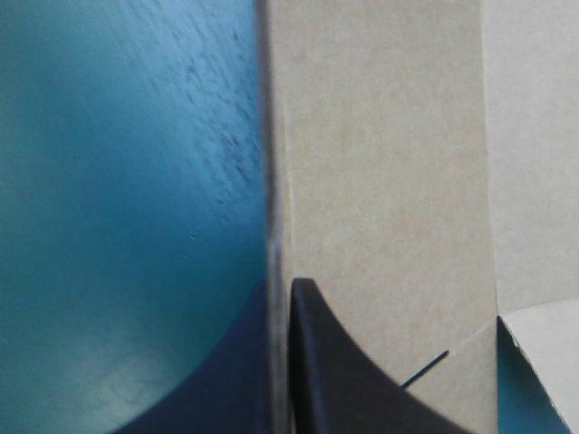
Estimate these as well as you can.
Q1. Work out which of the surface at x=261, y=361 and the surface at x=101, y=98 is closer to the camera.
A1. the surface at x=261, y=361

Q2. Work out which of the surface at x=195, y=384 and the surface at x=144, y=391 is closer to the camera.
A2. the surface at x=195, y=384

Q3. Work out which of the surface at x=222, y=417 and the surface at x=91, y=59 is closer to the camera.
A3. the surface at x=222, y=417

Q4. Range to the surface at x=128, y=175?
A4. 0.316 metres

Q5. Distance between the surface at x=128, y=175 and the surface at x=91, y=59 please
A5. 0.087 metres

